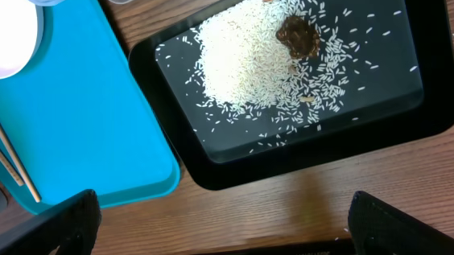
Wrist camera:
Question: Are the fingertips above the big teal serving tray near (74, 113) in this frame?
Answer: No.

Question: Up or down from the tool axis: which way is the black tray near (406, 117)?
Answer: Down.

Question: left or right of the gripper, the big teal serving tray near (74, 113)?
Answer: Left.

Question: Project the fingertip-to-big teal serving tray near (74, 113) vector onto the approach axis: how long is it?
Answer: Roughly 24.0 centimetres.

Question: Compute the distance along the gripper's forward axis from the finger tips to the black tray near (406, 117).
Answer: Roughly 17.0 centimetres.

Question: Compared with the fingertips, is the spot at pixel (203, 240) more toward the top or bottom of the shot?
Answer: Bottom.

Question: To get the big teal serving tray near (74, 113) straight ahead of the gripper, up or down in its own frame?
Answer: Down.

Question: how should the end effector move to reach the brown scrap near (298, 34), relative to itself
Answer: 6.7 centimetres right; 3.4 centimetres up; 17.4 centimetres forward.

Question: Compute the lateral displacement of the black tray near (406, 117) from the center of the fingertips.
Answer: 18.9 centimetres right.

